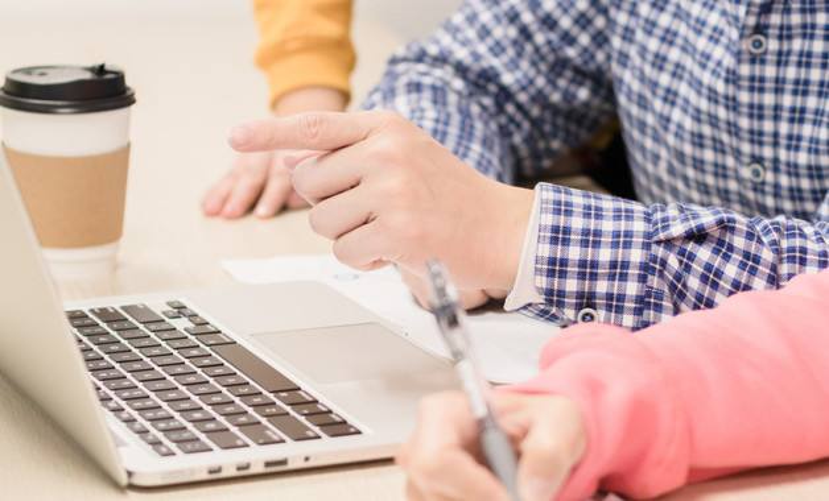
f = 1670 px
What distance separates the document on desk located at (401, 310) from the camera? Tell me briefly.
Answer:
Approximately 1054 millimeters.
how far between the point at (825, 347) and the laptop keyboard located at (193, 383)
Tell me briefly.
Answer:
The distance is about 333 millimeters.
Need depth of the laptop keyboard located at (193, 383) from the camera. Tell me briefly.
Answer:
The laptop keyboard located at (193, 383) sits about 891 millimeters away.
